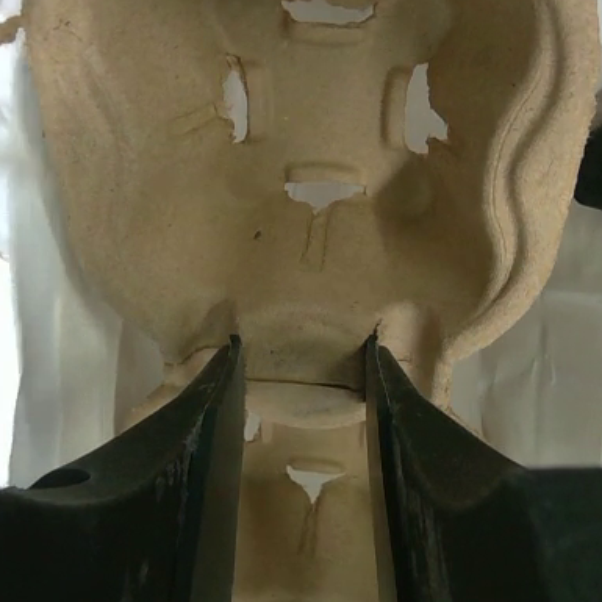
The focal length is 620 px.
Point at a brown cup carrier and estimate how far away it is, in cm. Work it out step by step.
Position in the image: (157, 7)
Edges: (82, 266), (551, 266)
Span in pixels = 551 − 82 = 469 px
Actual span ≈ 10.0 cm
Depth = focal length × actual span / span in pixels = 620 × 10.0 / 469 = 13.2 cm
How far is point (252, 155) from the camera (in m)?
0.160
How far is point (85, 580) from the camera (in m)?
0.030
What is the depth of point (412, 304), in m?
0.150
